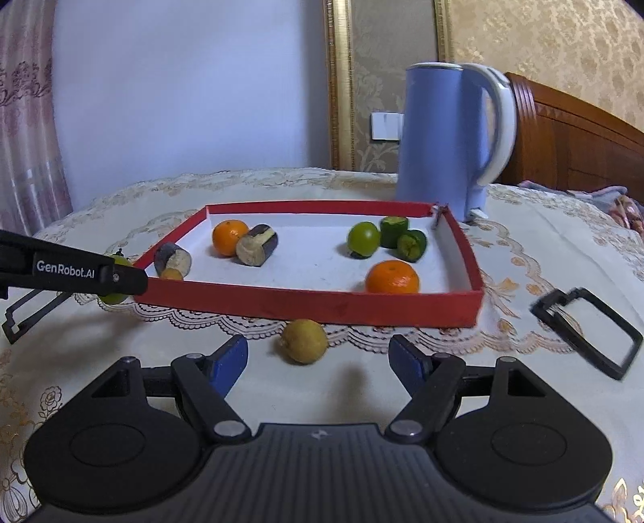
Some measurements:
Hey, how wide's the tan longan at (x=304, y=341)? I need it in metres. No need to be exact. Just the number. 0.03
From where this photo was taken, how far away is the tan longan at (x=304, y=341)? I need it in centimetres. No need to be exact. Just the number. 18
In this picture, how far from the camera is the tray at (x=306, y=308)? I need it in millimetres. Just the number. 220
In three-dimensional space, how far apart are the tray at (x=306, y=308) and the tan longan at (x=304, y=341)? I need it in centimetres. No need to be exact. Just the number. 4
